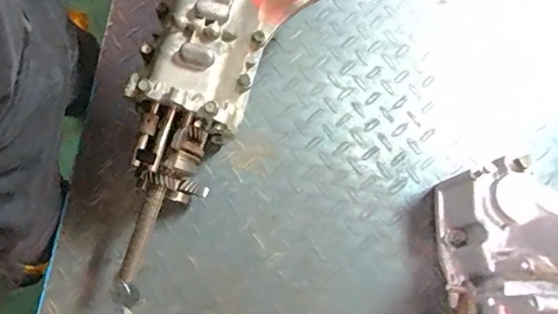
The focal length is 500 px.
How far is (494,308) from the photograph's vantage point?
2.008 feet

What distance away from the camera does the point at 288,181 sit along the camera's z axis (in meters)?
0.687

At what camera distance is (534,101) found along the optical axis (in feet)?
2.559

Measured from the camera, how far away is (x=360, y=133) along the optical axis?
730 millimetres

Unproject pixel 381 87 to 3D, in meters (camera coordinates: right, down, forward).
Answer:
(0.139, -0.102, 0.749)

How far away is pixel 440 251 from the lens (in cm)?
69.0

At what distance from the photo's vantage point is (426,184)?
725 millimetres

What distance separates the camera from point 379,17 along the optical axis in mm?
775

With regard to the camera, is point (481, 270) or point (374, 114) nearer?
point (481, 270)

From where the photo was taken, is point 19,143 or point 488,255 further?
point 488,255

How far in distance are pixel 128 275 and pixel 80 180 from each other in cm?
16.4

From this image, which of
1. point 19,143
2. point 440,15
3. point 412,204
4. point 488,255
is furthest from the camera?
point 440,15

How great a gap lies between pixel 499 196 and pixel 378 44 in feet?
0.870

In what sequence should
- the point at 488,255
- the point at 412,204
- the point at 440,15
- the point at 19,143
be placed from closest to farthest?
the point at 19,143
the point at 488,255
the point at 412,204
the point at 440,15

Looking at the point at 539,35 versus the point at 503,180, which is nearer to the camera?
the point at 503,180

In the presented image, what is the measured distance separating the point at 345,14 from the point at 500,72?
0.757 feet

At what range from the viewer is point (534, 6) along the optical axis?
813mm

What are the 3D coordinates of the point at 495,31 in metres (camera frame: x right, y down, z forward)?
(0.308, -0.188, 0.794)

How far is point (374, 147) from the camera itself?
0.728 m

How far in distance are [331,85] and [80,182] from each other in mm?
375

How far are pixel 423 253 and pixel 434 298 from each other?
0.053 meters

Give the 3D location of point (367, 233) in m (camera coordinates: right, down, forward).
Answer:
(0.107, 0.095, 0.694)

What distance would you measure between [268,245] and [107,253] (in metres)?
0.204
